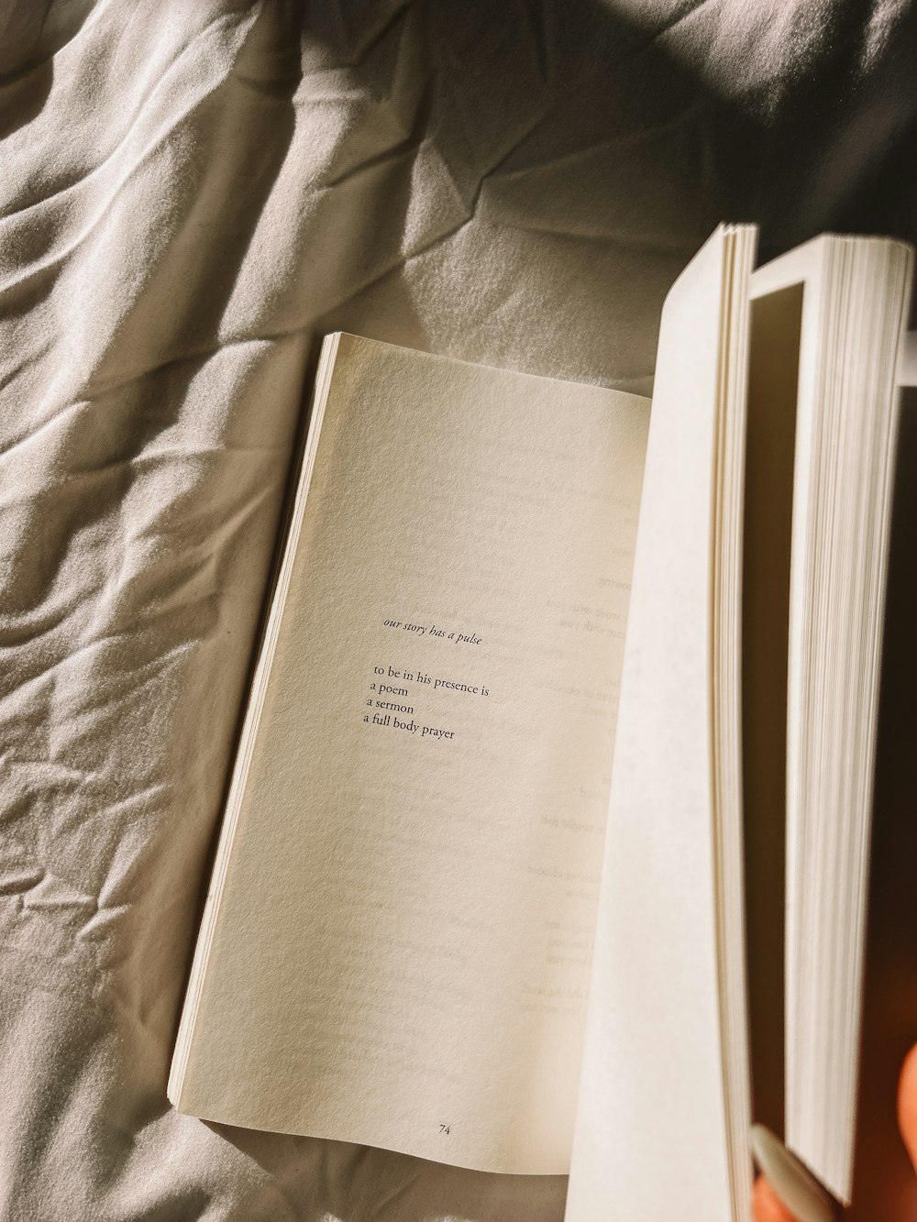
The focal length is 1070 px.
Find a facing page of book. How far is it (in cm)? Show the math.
Pixel: (425, 769)
Endpoints: (370, 1141), (487, 371)
Apparent span = √((487 - 370)² + (1141 - 371)²) = 779 px
Physical span ≈ 19.8 cm
Depth = focal length · physical span / apparent span = 1070 · 19.8 / 779 = 27.2 cm
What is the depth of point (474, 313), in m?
0.285
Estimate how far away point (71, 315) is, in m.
0.279
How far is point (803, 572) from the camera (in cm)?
21.0
